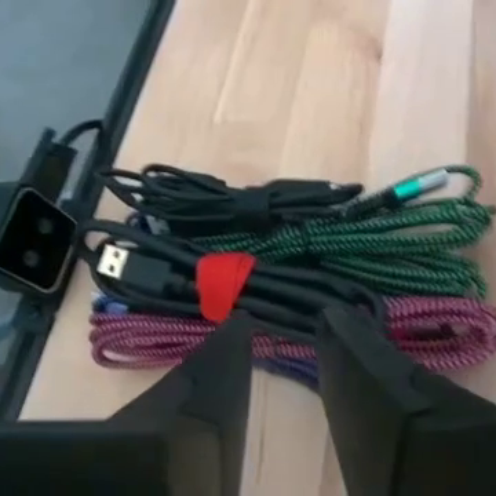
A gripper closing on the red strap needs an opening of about 0.018m.
